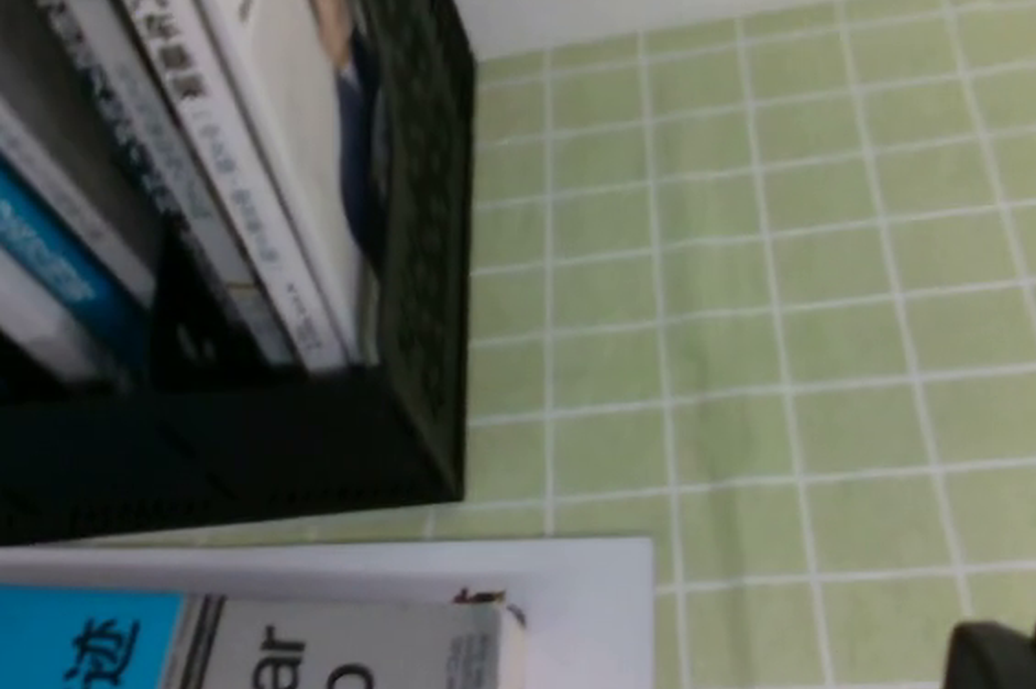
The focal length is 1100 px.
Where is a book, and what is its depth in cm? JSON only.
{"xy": [160, 6], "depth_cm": 25.5}
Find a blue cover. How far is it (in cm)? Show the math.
Pixel: (33, 235)
Edges: (47, 289), (87, 251)
Size in the image = √((87 - 47)² + (289 - 251)²) = 55 px
Actual size ≈ 1.8 cm
Distance from the camera = focal length · actual size / size in the image = 1100 · 1.8 / 55 = 36.0 cm
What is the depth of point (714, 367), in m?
0.46
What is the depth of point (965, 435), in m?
0.42
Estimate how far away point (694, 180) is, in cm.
52.4
